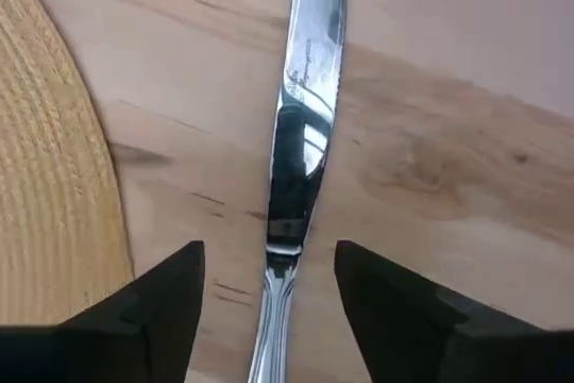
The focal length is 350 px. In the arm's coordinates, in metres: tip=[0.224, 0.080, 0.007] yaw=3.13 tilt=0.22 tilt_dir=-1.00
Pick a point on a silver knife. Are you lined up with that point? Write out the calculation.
Silver knife: at (309, 89)
Spot straight below the gripper: (272, 237)
Error right in the picture: about 0.011 m
Error up in the picture: about 0.052 m
Picture right, in the arm's axes = (cos(yaw), sin(yaw)) = (cos(3.13), sin(3.13)) = (-1.000, 0.012)
Picture up, in the arm's axes = (-sin(yaw), cos(yaw)) = (-0.012, -1.000)
Move = error right * picture right + error up * picture up = 0.011 * (-1.000, 0.012) + 0.052 * (-0.012, -1.000) = (-0.012, -0.052) m
Target = tip + move = (0.224, 0.080) + (-0.012, -0.052) = (0.212, 0.028) m
Length of the move = sqrt((-0.012)^2 + (-0.052)^2) = 0.053 m
Lined up (within 0.02 m)? 0.053 >= 0.02, so no
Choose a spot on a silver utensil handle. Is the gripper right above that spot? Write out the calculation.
Silver utensil handle: at (269, 362)
Spot straight below the gripper: (272, 237)
Error right in the picture: about 0.000 m
Error up in the picture: about -0.050 m
Picture right, in the arm's axes = (cos(yaw), sin(yaw)) = (cos(3.13), sin(3.13)) = (-1.000, 0.012)
Picture up, in the arm's axes = (-sin(yaw), cos(yaw)) = (-0.012, -1.000)
Move = error right * picture right + error up * picture up = 0.000 * (-1.000, 0.012) + (-0.050) * (-0.012, -1.000) = (0.001, 0.050) m
Target = tip + move = (0.224, 0.080) + (0.001, 0.050) = (0.225, 0.130) m
Length of the move = sqrt(0.001^2 + 0.050^2) = 0.050 m
Lined up (within 0.02 m)? 0.050 >= 0.02, so no
